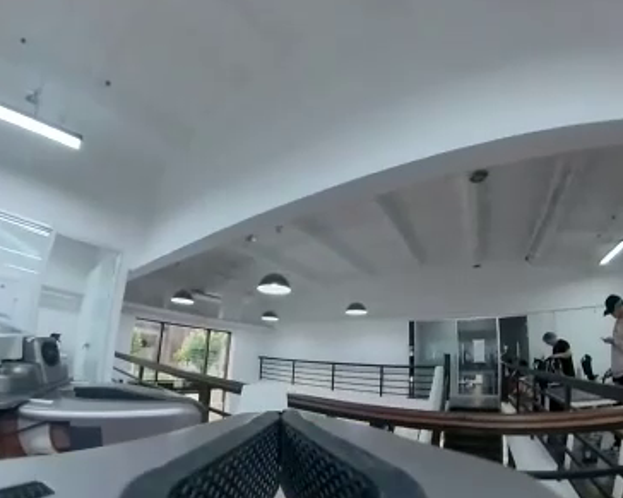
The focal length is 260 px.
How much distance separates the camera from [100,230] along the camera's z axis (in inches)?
112.63

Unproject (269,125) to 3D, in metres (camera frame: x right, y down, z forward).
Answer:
(-0.367, -1.146, 2.284)

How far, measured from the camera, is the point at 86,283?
13.918 ft

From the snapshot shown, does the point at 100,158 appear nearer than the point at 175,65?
No

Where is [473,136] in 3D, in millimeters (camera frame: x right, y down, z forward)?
(809, -575, 1171)

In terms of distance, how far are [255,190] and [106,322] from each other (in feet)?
8.98

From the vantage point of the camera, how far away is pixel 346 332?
7343 millimetres

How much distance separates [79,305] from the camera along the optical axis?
418.1 cm

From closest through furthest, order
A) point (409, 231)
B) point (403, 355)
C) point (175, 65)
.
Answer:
point (175, 65), point (409, 231), point (403, 355)

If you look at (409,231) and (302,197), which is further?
(409,231)

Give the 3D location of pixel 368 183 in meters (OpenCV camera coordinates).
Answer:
(0.336, -0.382, 1.505)

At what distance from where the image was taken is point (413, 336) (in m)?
6.66

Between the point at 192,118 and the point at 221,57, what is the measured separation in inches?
35.18

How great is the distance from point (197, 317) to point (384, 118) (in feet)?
22.78

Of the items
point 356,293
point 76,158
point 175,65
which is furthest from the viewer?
point 356,293

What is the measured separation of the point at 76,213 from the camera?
264.0 cm

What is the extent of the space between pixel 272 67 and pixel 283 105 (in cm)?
51.8

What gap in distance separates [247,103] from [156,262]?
6.993 ft

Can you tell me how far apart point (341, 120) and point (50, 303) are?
237.79 inches

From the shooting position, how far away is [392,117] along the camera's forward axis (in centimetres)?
151.3

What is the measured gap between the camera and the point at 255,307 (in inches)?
300.56

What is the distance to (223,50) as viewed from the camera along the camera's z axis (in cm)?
215.1

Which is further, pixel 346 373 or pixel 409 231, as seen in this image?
pixel 346 373
